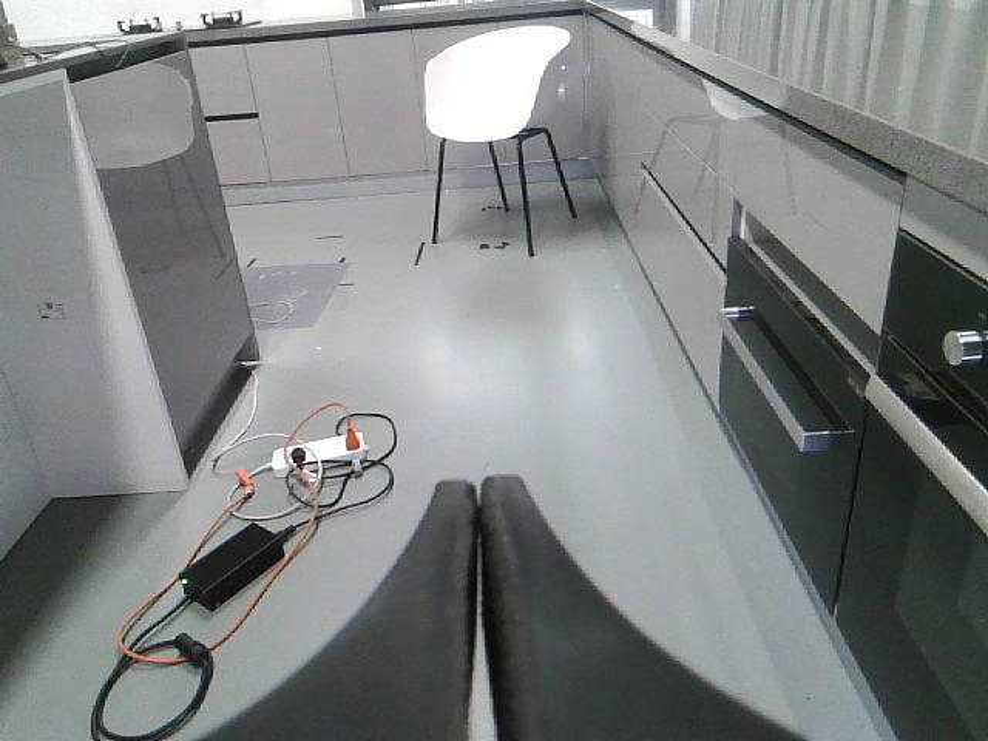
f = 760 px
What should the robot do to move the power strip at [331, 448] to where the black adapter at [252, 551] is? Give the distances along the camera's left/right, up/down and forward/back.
left 0.083 meters, down 0.144 meters, back 0.332 meters

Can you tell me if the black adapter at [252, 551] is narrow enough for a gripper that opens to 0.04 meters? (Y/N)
N

